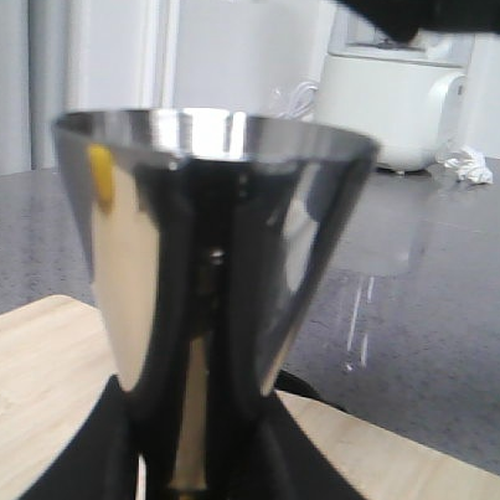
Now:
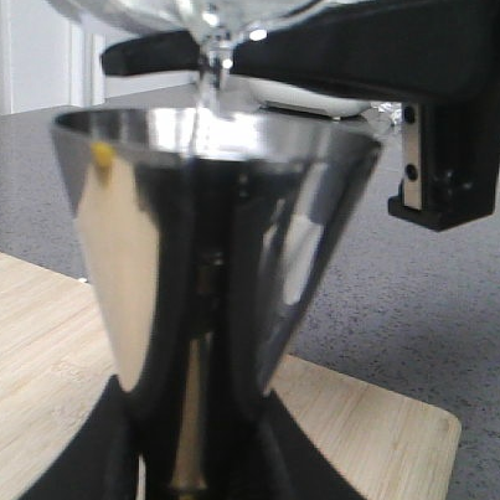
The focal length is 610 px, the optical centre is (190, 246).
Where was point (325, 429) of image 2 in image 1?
out of view
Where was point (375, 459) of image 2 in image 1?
out of view
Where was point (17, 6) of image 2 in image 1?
[93, 62]
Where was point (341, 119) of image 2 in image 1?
[405, 174]
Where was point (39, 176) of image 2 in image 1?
hidden
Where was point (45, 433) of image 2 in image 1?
hidden
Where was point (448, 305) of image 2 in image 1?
out of view
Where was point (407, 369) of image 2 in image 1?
[482, 439]
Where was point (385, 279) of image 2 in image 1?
[455, 343]
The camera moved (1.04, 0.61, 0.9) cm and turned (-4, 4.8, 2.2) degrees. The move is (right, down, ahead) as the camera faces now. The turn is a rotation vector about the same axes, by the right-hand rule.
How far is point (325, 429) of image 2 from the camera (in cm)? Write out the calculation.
In image 1: out of view, so can't triangulate
Depth ≈ 24.1 cm
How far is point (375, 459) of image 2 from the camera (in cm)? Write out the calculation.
In image 1: out of view, so can't triangulate
Depth ≈ 22.7 cm
